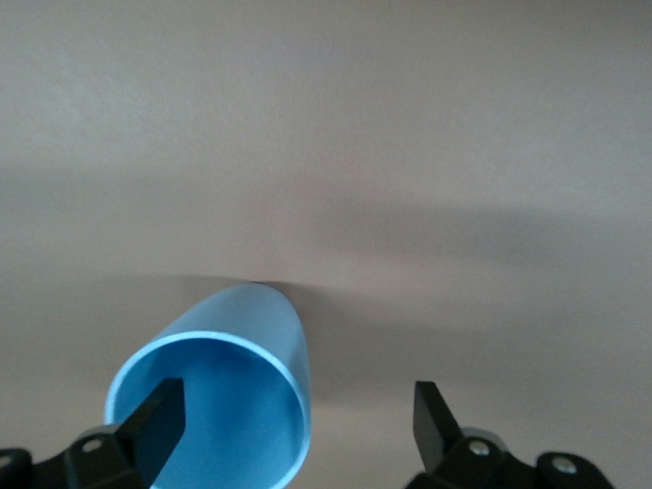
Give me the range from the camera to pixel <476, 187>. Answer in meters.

0.234 meters

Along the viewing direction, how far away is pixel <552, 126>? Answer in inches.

9.0 inches

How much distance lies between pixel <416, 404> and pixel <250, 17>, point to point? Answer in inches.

8.2 inches

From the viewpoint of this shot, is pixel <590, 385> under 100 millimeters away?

no

